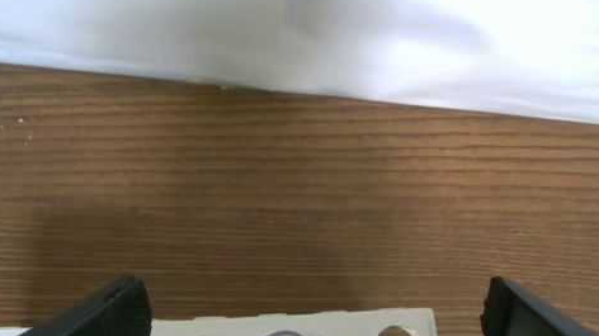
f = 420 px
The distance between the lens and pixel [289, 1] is 0.213 m.
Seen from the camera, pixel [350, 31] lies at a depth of 0.230 m.
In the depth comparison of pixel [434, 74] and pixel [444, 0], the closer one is pixel [444, 0].
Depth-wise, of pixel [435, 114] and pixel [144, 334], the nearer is pixel [144, 334].
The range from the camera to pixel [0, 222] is 0.228 m.
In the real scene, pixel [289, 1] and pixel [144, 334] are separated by 0.172 m, point to point.
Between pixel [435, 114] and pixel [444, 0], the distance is 0.094 m.
